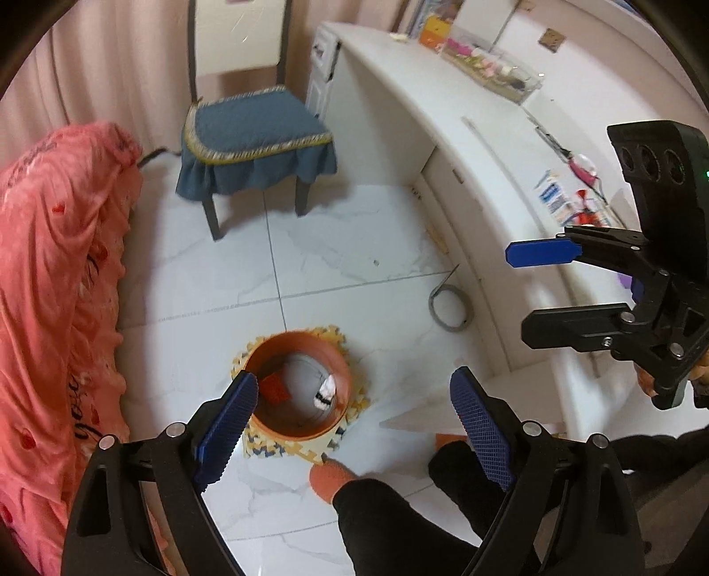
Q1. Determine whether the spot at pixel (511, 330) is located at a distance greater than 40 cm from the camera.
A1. Yes

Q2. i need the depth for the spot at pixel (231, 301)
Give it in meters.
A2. About 0.867 m

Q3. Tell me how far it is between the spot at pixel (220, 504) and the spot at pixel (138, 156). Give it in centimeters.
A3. About 130.8 cm

